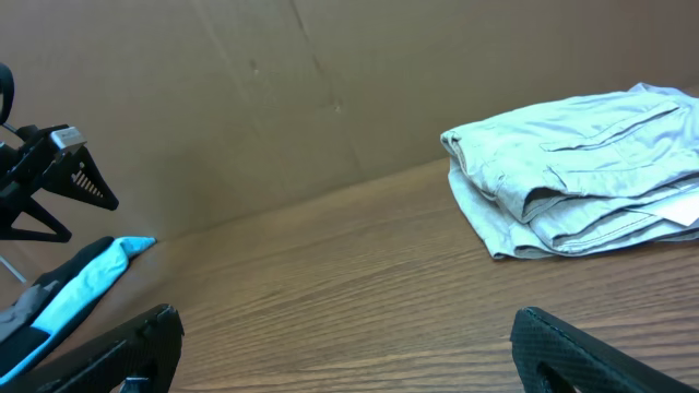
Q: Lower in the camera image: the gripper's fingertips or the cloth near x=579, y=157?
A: The gripper's fingertips
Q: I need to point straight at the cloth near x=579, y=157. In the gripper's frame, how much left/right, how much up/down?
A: Right by 0.250 m; down by 0.050 m
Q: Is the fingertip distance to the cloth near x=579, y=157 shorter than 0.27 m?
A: No
